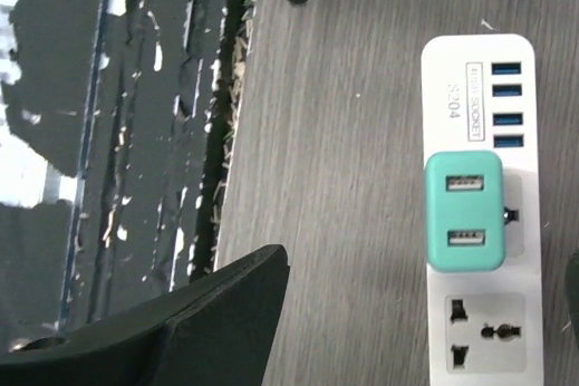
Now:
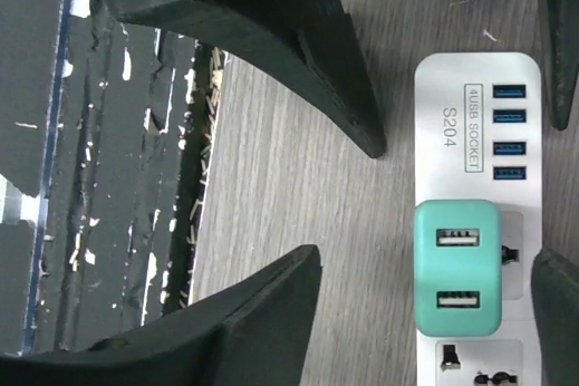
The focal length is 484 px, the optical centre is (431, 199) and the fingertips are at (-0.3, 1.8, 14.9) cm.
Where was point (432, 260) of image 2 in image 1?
[442, 203]
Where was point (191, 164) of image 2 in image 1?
[215, 147]
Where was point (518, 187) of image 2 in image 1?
[516, 154]
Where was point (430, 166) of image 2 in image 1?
[436, 137]
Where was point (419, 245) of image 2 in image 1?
[431, 190]
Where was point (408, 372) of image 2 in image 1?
[419, 333]
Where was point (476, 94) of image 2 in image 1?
[477, 71]
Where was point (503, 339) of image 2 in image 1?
[508, 292]
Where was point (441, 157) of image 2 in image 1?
[446, 128]
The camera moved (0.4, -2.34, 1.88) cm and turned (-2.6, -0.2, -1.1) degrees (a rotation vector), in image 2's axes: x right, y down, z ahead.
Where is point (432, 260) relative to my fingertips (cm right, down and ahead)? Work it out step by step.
In image 1: (442, 203)
Lens distortion: small
Corrected for the turn = (442, 203) rotated by (2.6, 0.2, 1.1) degrees = (444, 181)
Parallax in y = 181 - 260 = -79 px
Pixels from centre = 181 - 199 = -18 px
Depth = (focal length * move down - pixels from centre * move ahead) / parallax = (484 * (-2.34) - (-18) * 1.88) / (-79) = (-1132.56 - (-33.84)) / (-79) = -1098.72 / (-79) = 13.9 cm
Right of the camera = (x - centre x) * depth / focal length = (432 - 431) * 13.9 / 484 = 0.0 cm
Down from the camera = (y - centre y) * depth / focal length = (260 - 199) * 13.9 / 484 = 1.8 cm
Offset = (right, down, depth) - fingertips = (0.0, 1.8, 13.9) - (-0.3, 1.8, 14.9) = (0.3, 0.0, -1.0) cm
Between the fingers? yes
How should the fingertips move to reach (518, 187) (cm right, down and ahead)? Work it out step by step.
In image 1: (516, 154)
Lens distortion: small
Corrected for the turn = (516, 154) rotated by (2.6, 0.2, 1.1) degrees = (519, 133)
Parallax in y = 133 - 187 = -54 px
Pixels from centre = 133 - 199 = -66 px
Depth = (focal length * move down - pixels from centre * move ahead) / parallax = (484 * (-2.34) - (-66) * 1.88) / (-54) = (-1132.56 - (-124.08)) / (-54) = -1008.48 / (-54) = 18.7 cm
Right of the camera = (x - centre x) * depth / focal length = (518 - 431) * 18.7 / 484 = 3.4 cm
Down from the camera = (y - centre y) * depth / focal length = (187 - 199) * 18.7 / 484 = -0.5 cm
Offset = (right, down, depth) - fingertips = (3.4, -0.5, 18.7) - (-0.3, 1.8, 14.9) = (3.7, -2.3, 3.8) cm
Between the fingers? no
